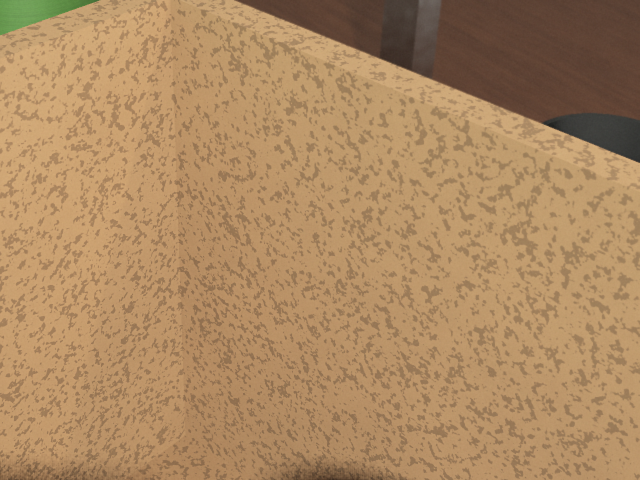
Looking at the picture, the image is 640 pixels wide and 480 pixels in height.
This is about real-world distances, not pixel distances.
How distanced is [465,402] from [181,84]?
0.504 ft

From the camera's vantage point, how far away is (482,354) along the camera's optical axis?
35.3cm

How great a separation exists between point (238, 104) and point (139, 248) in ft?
0.259

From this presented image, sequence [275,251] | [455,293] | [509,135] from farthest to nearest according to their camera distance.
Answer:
[275,251] > [455,293] > [509,135]

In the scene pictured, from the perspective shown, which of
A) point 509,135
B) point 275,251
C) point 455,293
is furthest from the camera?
point 275,251

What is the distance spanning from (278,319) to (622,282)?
15.4 cm

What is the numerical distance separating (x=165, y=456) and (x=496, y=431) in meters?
0.187

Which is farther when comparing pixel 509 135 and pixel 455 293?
pixel 455 293

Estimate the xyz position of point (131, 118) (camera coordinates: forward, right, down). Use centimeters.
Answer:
(39.0, -6.8, -4.4)

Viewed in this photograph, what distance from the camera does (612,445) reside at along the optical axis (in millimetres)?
332

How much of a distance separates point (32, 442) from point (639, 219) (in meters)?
0.252

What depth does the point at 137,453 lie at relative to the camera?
0.481 m

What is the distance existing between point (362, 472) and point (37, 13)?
21.1 cm

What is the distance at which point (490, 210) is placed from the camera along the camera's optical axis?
0.325 meters

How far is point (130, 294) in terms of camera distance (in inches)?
16.97

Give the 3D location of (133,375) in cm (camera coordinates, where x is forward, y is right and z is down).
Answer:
(45.5, -7.9, 5.7)

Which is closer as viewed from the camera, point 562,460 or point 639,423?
point 639,423

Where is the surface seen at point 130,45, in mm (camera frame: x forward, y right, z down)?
(375, -66, -68)

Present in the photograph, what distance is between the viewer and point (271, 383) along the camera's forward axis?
440 mm

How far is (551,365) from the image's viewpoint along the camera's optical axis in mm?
335

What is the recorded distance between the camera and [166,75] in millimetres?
395

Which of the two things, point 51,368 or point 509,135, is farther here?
point 51,368

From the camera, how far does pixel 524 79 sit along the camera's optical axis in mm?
2317
